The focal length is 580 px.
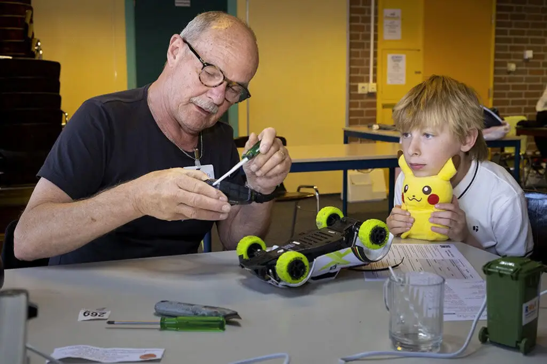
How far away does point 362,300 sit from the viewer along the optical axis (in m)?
1.17

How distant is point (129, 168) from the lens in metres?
1.66

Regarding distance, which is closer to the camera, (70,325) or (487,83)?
(70,325)

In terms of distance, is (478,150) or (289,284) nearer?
(289,284)

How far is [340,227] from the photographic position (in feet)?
4.30

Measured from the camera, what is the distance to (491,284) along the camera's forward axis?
0.95 meters

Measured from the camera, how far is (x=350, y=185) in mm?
6301

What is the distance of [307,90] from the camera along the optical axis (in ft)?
21.4

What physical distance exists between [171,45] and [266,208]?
1.81 feet

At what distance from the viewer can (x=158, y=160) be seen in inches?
66.7

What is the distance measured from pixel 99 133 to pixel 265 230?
0.56 m

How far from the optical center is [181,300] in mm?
1165

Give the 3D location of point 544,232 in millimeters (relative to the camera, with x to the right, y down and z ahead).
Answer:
(839, 156, 1809)

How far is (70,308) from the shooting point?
1115 mm

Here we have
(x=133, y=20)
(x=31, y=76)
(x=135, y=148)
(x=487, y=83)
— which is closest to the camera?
(x=135, y=148)

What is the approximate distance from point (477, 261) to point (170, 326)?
0.80 m

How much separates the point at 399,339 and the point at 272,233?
3.89 metres

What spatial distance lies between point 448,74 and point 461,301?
6493mm

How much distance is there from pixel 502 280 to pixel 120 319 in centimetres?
66

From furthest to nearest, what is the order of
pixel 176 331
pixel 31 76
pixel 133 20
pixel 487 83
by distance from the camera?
pixel 487 83 > pixel 133 20 > pixel 31 76 > pixel 176 331

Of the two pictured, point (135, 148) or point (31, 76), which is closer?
point (135, 148)

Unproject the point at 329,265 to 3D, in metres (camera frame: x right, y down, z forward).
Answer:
(0.12, 0.18, 1.25)

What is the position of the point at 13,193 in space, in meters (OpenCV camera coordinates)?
(-1.71, 0.08, 3.82)
